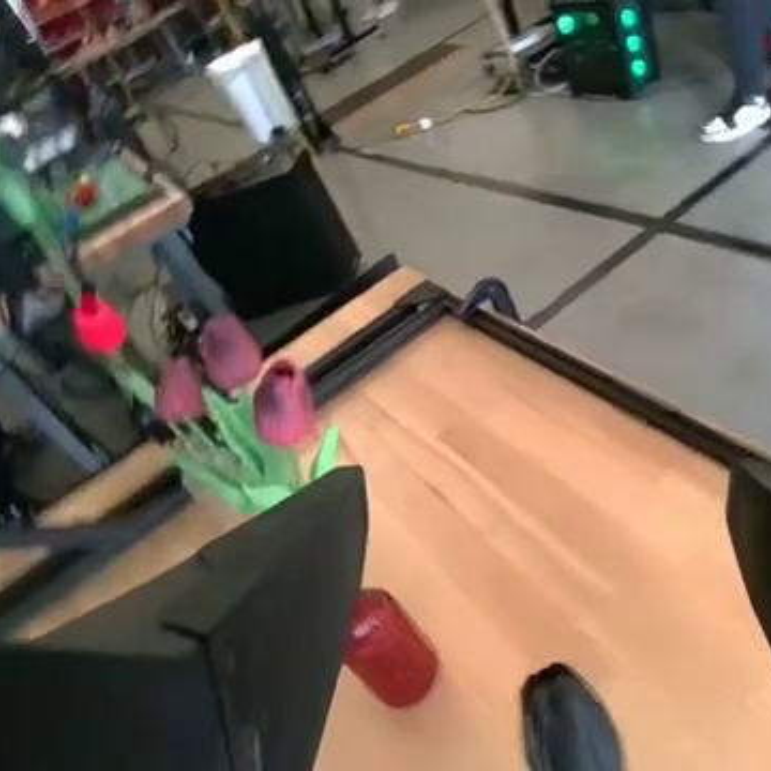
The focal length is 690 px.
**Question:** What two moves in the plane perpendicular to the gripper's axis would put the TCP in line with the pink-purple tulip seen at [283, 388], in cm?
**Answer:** You'd move 10.6 centimetres to the left and 7.1 centimetres down.

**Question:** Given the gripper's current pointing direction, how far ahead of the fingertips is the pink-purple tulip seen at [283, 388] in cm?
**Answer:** Around 22.8 centimetres to go.

